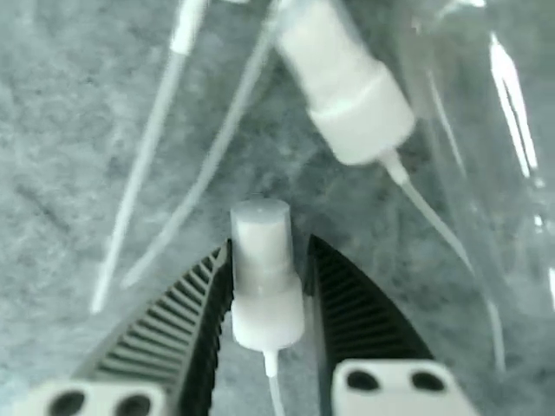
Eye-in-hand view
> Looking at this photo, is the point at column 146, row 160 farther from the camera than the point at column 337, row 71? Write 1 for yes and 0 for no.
1
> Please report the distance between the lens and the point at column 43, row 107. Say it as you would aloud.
Twelve centimetres.
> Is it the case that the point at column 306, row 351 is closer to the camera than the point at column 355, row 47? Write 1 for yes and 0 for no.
0
